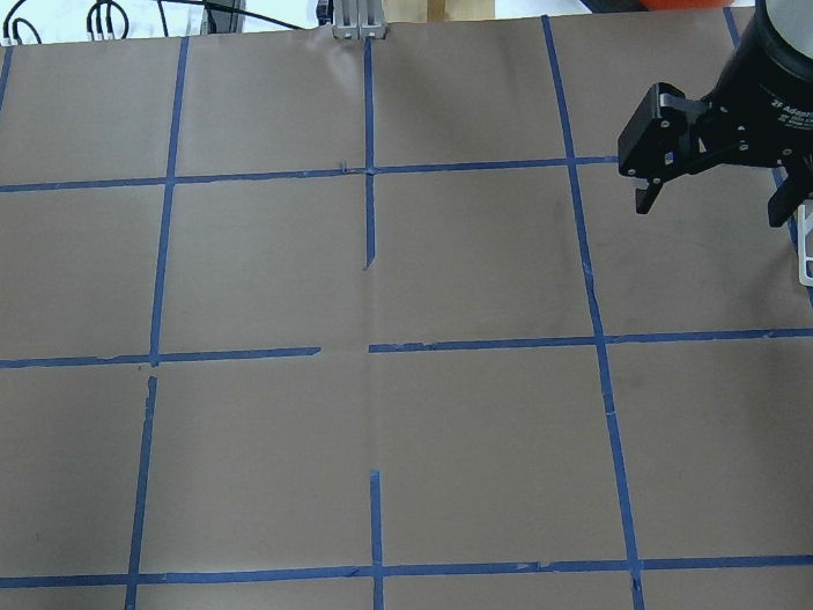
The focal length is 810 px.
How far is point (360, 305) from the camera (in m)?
0.91
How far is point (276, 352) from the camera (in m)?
0.89
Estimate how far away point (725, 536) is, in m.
0.78
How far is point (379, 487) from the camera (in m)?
0.82
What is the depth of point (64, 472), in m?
0.84
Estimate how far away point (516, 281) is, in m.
0.91
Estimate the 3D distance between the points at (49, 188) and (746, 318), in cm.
82.7
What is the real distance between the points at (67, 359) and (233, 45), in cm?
48.7
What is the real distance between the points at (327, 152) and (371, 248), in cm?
14.8
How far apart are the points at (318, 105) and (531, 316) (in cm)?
39.2
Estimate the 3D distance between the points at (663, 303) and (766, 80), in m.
0.49
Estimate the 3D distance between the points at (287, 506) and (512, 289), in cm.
34.5
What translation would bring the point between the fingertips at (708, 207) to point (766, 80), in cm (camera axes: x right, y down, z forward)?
-3.4, -3.9, -14.6
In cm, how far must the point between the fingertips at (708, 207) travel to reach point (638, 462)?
32.7
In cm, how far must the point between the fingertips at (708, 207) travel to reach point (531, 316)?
33.2
